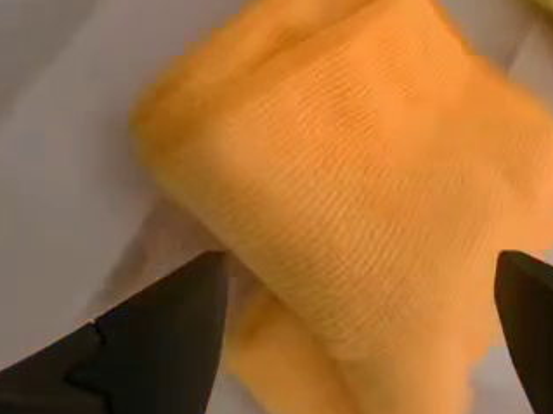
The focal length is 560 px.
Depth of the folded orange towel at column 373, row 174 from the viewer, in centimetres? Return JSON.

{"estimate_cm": 15}

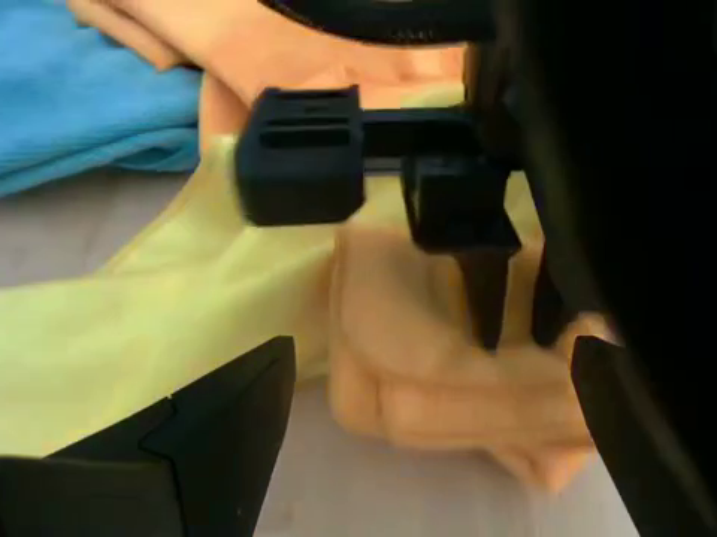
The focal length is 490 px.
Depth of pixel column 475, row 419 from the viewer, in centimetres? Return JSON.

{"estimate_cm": 16}

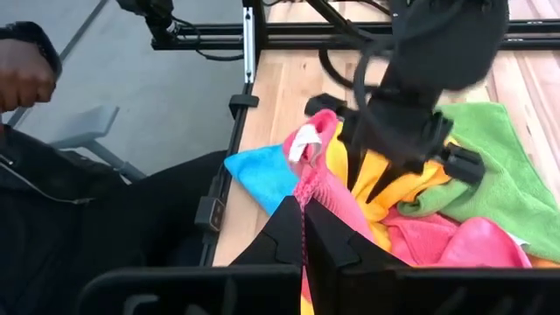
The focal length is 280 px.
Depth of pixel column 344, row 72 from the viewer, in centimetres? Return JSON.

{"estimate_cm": 62}

